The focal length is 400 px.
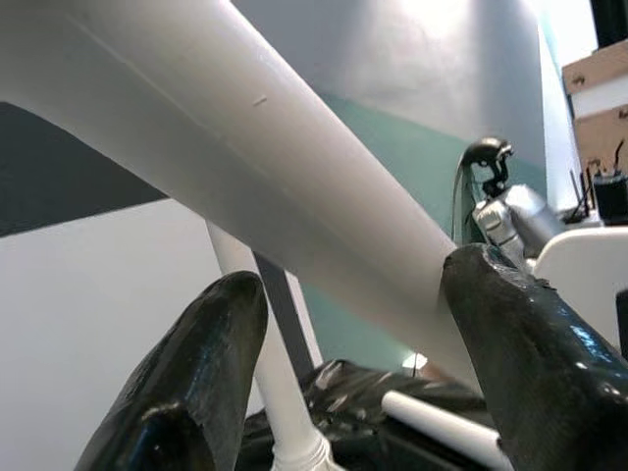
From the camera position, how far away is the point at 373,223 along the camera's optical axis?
9.0cm

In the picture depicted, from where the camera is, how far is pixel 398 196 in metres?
0.098

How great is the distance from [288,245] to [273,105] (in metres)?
0.031

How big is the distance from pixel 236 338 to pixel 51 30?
0.191 ft

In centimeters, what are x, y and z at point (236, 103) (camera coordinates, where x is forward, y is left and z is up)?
(7.3, 1.5, 2.4)

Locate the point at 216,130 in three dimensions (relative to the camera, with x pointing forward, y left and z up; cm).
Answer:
(7.3, 1.8, 1.9)

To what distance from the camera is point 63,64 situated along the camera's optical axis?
0.209 feet

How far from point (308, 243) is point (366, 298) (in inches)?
0.88

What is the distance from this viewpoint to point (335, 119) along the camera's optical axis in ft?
0.312

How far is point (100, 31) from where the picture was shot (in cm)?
6.1

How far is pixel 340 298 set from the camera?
0.103 metres

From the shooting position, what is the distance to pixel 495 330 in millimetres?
72

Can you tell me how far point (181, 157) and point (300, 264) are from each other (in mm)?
37

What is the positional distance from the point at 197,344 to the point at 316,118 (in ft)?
0.168

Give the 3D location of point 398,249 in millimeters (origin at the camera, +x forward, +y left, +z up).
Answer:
(94, -19, -4)

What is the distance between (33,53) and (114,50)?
0.041 ft

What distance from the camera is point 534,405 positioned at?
2.41 inches

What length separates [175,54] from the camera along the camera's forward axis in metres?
0.066
